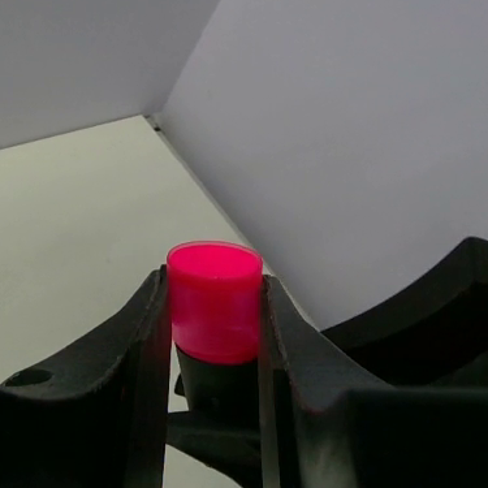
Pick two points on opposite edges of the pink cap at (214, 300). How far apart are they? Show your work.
Real span ~ 3.4 cm
Opposite edges: (214, 241), (214, 362)
Span in pixels = 362 - 241 = 121 px
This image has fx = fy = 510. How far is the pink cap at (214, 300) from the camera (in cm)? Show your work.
Depth = focal length * real span / span in pixels = 510 * 3.4 / 121 = 14.3 cm
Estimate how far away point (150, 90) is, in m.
0.802
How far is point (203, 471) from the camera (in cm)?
56.8
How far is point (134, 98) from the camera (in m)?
0.791
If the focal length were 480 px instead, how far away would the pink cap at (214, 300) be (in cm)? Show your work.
Depth = focal length * real span / span in pixels = 480 * 3.4 / 121 = 13.5 cm
